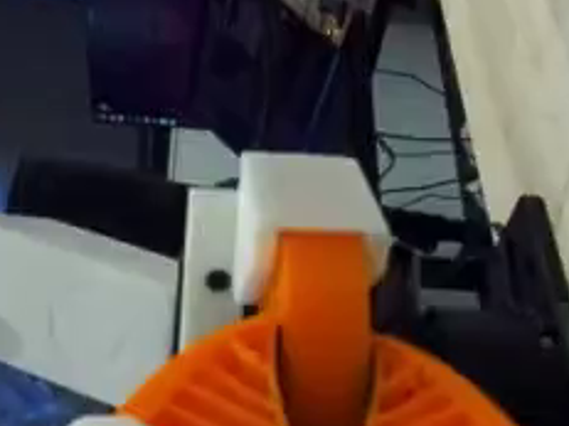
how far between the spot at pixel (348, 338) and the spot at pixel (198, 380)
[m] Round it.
0.03 m or so.
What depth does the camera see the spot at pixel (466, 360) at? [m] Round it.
Around 0.42 m.
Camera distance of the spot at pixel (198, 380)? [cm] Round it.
Depth: 17 cm.
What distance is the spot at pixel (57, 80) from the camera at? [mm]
Maybe 3325 mm.
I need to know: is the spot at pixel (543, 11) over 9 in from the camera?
yes
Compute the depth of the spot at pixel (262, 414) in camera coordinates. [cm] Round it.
The depth is 17 cm.
